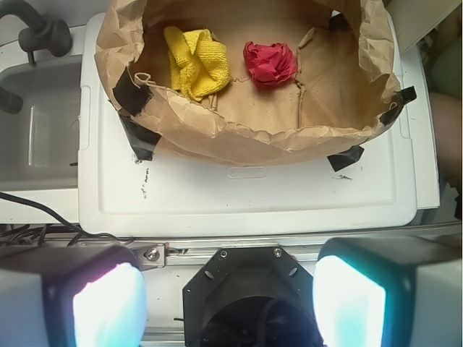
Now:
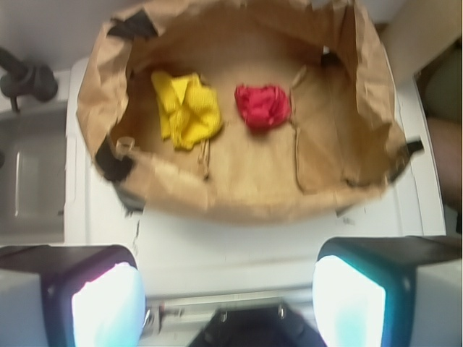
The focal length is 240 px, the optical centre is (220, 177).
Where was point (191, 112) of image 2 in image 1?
[201, 65]
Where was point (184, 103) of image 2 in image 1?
[195, 55]
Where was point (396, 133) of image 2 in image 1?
[393, 82]
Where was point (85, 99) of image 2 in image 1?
[103, 41]
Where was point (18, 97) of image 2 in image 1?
[34, 52]
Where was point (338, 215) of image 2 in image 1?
[335, 169]
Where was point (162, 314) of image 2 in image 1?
[167, 251]
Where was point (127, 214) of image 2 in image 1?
[137, 160]
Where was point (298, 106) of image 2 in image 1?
[304, 67]
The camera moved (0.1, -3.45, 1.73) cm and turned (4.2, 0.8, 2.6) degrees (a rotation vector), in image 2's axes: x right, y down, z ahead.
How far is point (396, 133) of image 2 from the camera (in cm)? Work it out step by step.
In image 1: (393, 82)
Lens distortion: too large to triangulate
Estimated depth ≈ 16.4 cm
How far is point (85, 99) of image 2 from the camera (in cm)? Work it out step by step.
In image 1: (103, 41)
Lens distortion: too large to triangulate
Estimated depth ≈ 18.3 cm
